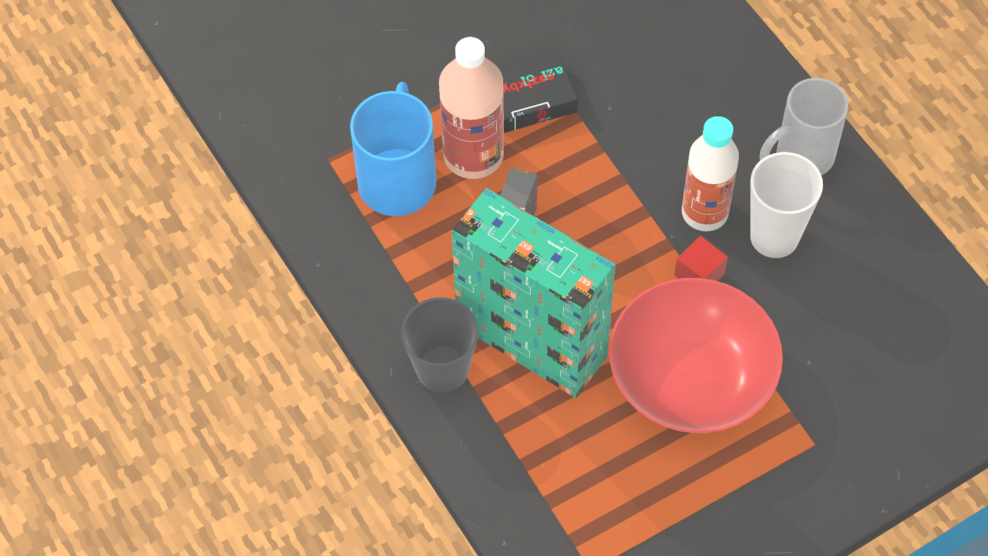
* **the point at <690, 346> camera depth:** 7 ft
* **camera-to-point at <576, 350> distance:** 7 ft
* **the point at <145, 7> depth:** 8 ft
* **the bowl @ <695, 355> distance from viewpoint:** 7 ft
